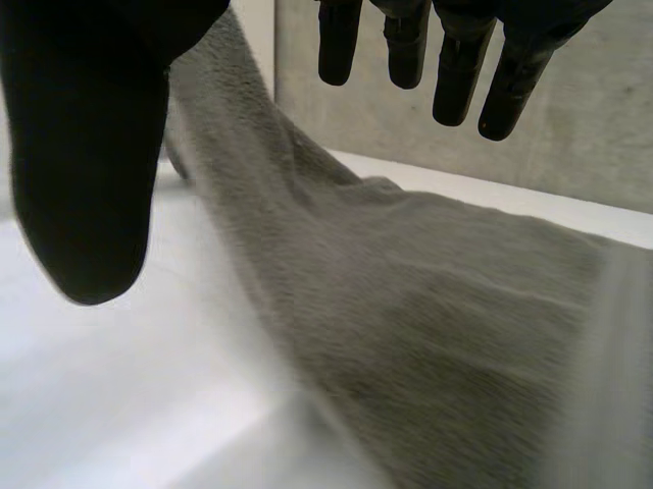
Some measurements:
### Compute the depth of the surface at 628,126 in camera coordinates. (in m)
Close to 0.527 metres.

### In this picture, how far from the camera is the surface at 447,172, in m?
Roughly 0.705 metres from the viewpoint.

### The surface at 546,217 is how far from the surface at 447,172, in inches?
It's about 8.7 inches.

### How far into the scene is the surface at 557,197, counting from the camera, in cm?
Close to 59.2 centimetres.

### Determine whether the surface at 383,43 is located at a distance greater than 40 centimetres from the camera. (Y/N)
Y

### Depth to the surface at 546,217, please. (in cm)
51.5 centimetres or so.

